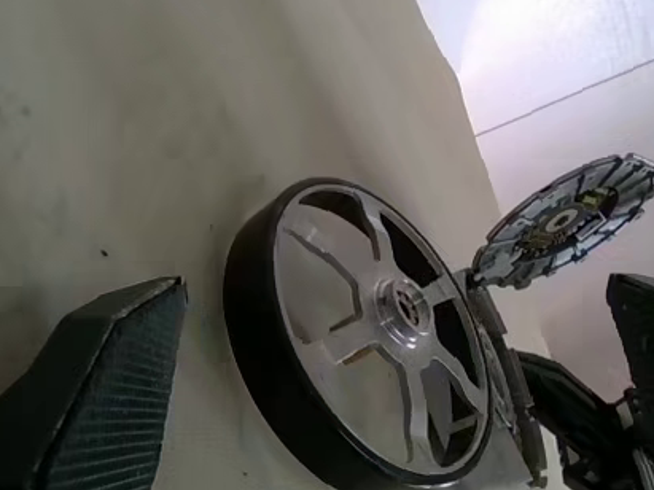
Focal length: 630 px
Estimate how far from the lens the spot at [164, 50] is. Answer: 163 mm
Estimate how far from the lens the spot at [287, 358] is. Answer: 129 mm
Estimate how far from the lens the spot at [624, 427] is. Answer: 317 mm
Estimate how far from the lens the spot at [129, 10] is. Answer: 155 mm
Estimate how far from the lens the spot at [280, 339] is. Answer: 130 mm
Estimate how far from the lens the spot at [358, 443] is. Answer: 130 mm
